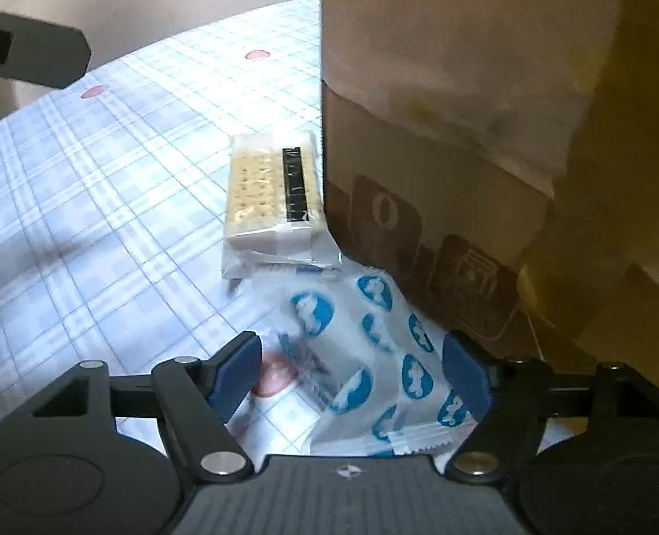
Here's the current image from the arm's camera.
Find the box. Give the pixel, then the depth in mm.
(555,82), 86 mm
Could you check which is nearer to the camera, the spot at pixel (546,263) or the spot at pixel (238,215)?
The spot at pixel (546,263).
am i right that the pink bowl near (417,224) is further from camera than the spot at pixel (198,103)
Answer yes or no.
No pink bowl in this image.
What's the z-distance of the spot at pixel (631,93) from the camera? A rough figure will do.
Approx. 71 mm.
